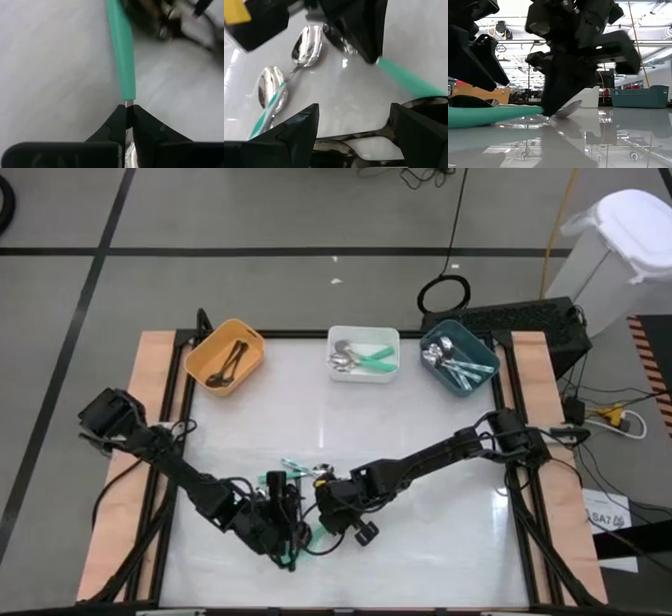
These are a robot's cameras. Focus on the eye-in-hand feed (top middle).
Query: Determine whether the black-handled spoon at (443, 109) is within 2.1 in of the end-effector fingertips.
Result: no
